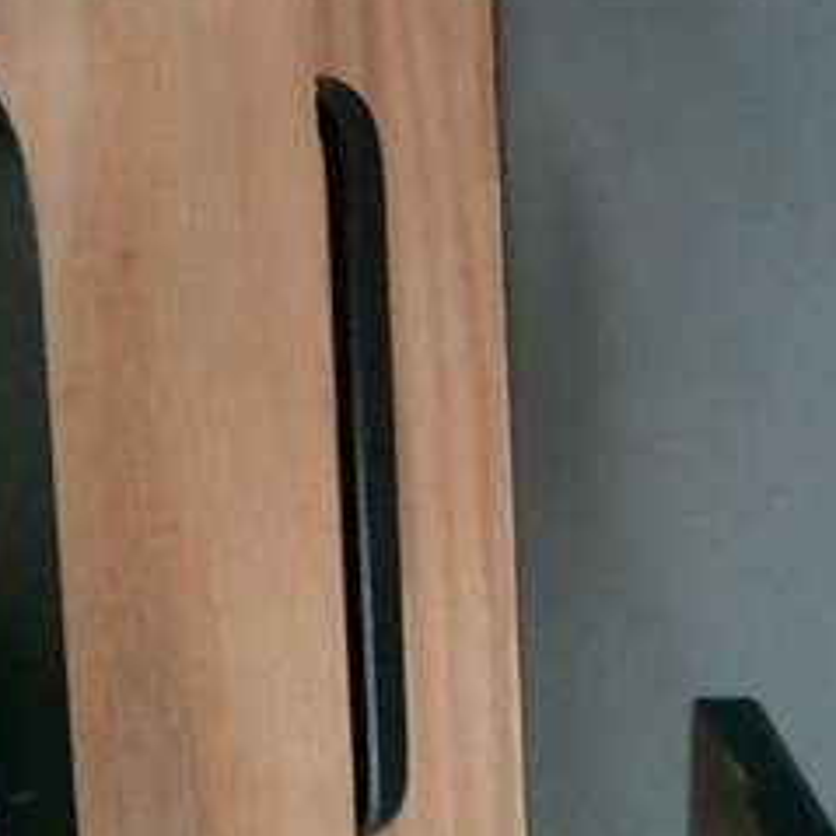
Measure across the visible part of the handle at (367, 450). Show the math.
Actual size ≈ 15.1 cm
Opposite edges: (348, 84), (388, 821)
Apparent size = sqrt((388 - 348)^2 + (821 - 84)^2) = 738 px
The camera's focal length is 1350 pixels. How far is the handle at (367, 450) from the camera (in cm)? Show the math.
Distance = focal length * actual size / apparent size = 1350 * 15.1 / 738 = 27.6 cm
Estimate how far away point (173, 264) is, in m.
0.21
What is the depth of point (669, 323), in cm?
36.6
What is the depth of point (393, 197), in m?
0.31
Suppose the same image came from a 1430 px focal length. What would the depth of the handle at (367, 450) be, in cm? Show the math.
Distance = focal length * actual size / apparent size = 1430 * 15.1 / 738 = 29.3 cm
